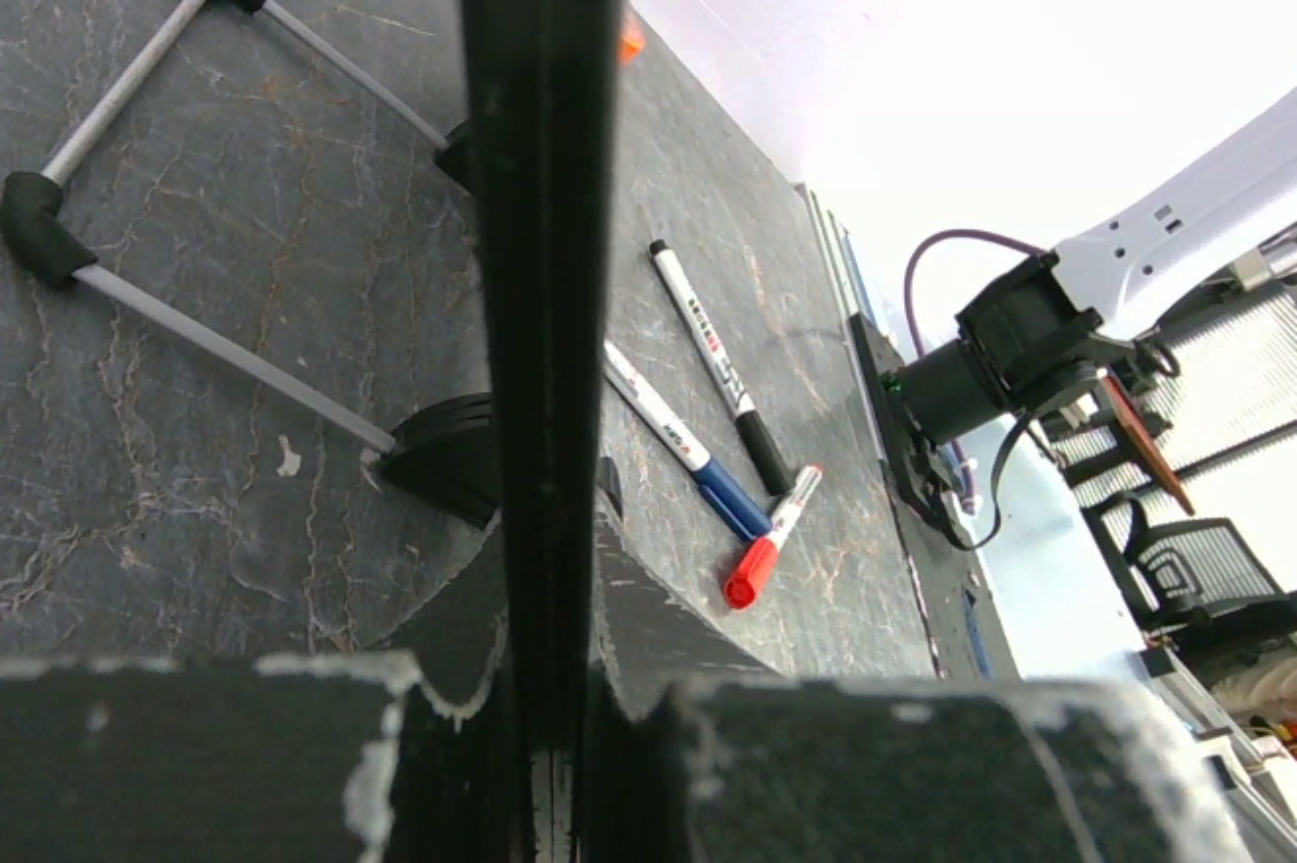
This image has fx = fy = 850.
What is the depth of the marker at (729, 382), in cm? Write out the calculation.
Physical size ≈ 14.1 cm
Opposite edges: (657, 239), (785, 493)
Apparent size = sqrt((785 - 657)^2 + (493 - 239)^2) = 284 px
Depth = focal length * physical size / apparent size = 850 * 14.1 / 284 = 42.2 cm
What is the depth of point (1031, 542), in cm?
73.4
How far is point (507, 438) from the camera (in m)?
0.060
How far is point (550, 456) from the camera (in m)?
0.061
